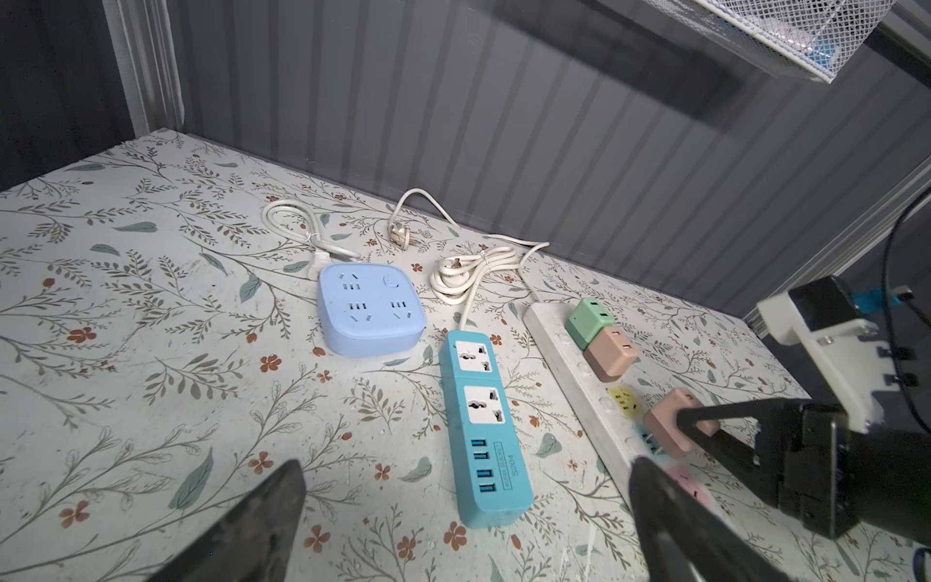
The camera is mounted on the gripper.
Teleop here, how wide is the teal power strip near [489, 469] so I can set the jaws?
2.2 in.
What distance separates the green seated plug near [589, 320] from the teal power strip near [489, 469]?
8.0 in.
I need to know which of the green seated plug near [589, 320] and the teal power strip near [489, 469] is farther from the camera.
The green seated plug.
